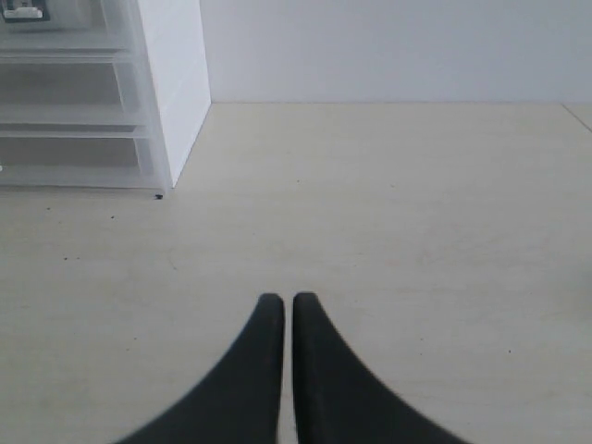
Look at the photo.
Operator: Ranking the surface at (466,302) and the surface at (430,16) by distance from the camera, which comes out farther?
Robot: the surface at (430,16)
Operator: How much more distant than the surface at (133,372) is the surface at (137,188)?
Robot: 6.9 inches
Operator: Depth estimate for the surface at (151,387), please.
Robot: 11.8 inches
